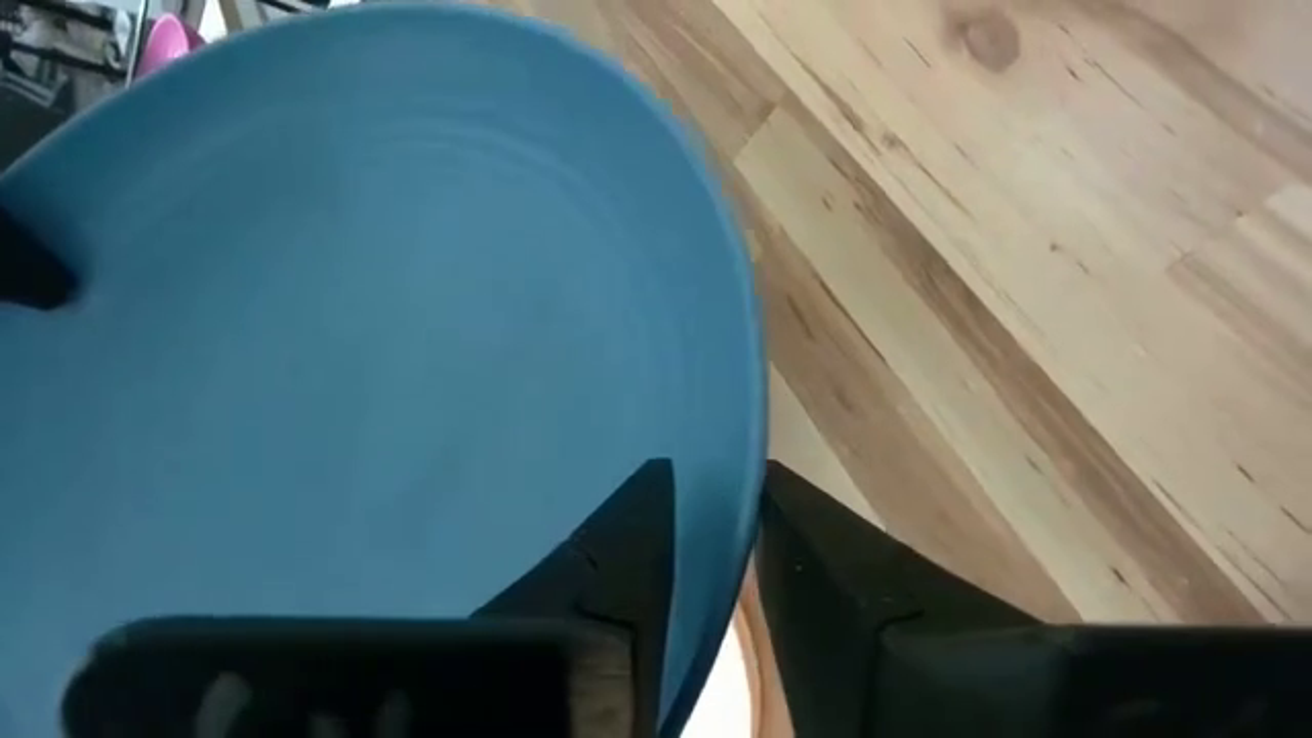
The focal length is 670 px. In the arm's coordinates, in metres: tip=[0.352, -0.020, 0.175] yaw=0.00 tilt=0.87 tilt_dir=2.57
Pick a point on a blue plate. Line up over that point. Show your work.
Blue plate: at (390, 224)
Where the gripper would land: (1048, 453)
Offset right in the picture ~ -0.087 m
Offset up in the picture ~ 0.059 m
Picture right, in the arm's axes = (cos(yaw), sin(yaw)) = (cos(0.00), sin(0.00)) = (1.000, 0.000)
Picture up, in the arm's axes = (-sin(yaw), cos(yaw)) = (0.000, 1.000)
Move = offset right * picture right + offset up * picture up = -0.087 * (1.000, 0.000) + 0.059 * (0.000, 1.000) = (-0.087, 0.059) m
New position = tip + move = (0.352, -0.020) + (-0.087, 0.059) = (0.265, 0.039) m
Length of the move = sqrt((-0.087)**2 + 0.059**2) = 0.105 m
Lined up to begin with (within 0.02 m)? 0.105 >= 0.02, so no
